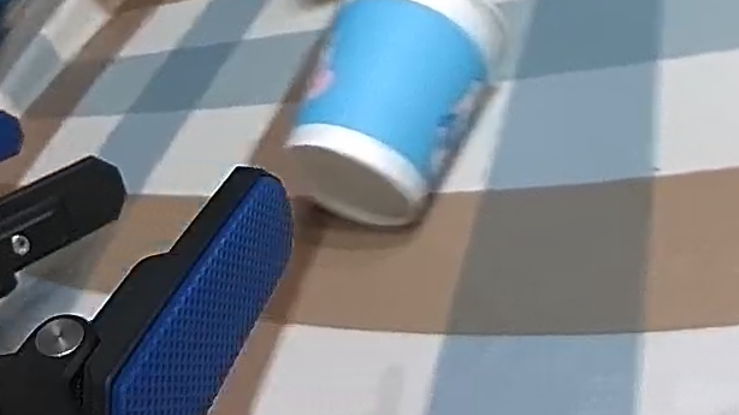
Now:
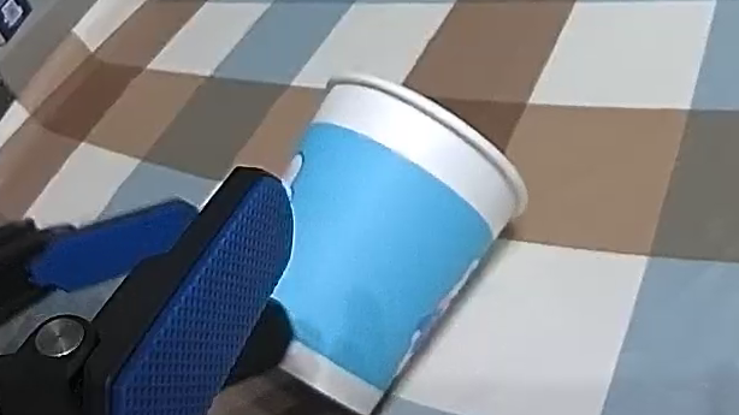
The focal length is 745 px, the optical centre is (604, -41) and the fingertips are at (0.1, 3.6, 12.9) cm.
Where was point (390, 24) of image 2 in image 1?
[224, 129]
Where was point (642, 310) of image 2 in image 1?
[440, 386]
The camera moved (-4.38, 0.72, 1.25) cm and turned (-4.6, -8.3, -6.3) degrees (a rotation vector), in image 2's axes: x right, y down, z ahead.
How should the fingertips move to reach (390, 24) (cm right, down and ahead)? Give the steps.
In image 1: (224, 129)
Lens distortion: too large to triangulate
Depth by eye ≈ 34.9 cm
Right of the camera ≈ -10.3 cm
Down from the camera ≈ 3.2 cm
From the fingertips = (right, down, depth) - fingertips = (-10.3, 3.2, 34.9) - (0.1, 3.6, 12.9) = (-10.4, -0.4, 22.0) cm
Is that point where the fingertips would close? no
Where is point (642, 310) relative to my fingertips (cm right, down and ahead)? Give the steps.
In image 1: (440, 386)
Lens distortion: too large to triangulate
Depth by eye ≈ 19.6 cm
Right of the camera ≈ 1.1 cm
Down from the camera ≈ 10.1 cm
From the fingertips = (right, down, depth) - fingertips = (1.1, 10.1, 19.6) - (0.1, 3.6, 12.9) = (1.0, 6.5, 6.7) cm
Is that point where the fingertips would close? no
